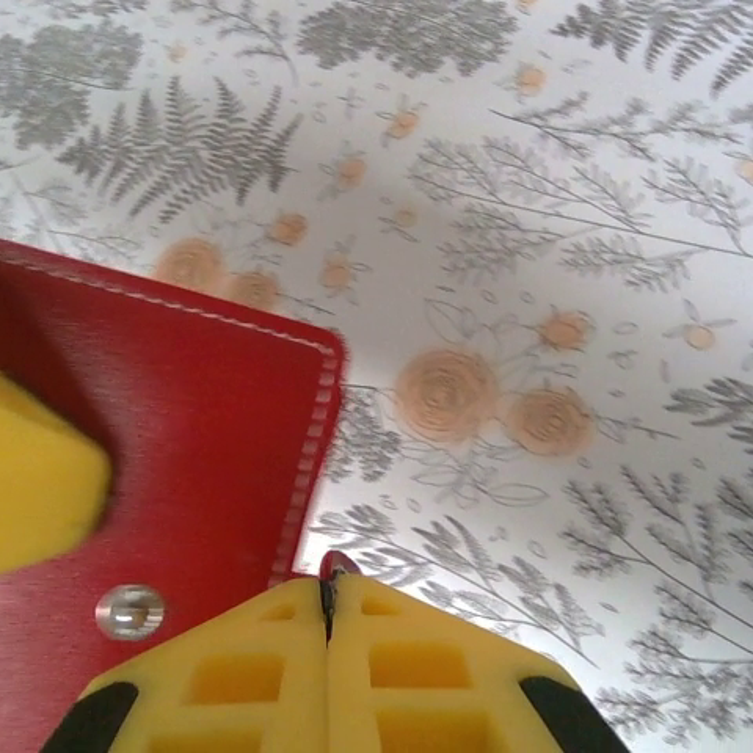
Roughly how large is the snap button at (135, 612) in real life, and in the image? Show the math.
True size ≈ 1.0 cm
Edges: (95, 618), (164, 608)
Size in pixels = √((164 − 95)² + (618 − 608)²) = 70 px
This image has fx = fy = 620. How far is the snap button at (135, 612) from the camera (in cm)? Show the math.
Depth = focal length × true size / size in pixels = 620 × 1.0 / 70 = 8.9 cm
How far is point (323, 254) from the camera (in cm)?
29.4
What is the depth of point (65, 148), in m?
0.377
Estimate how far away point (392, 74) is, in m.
0.320
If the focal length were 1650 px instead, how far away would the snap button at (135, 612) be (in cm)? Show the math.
Depth = focal length × true size / size in pixels = 1650 × 1.0 / 70 = 23.6 cm
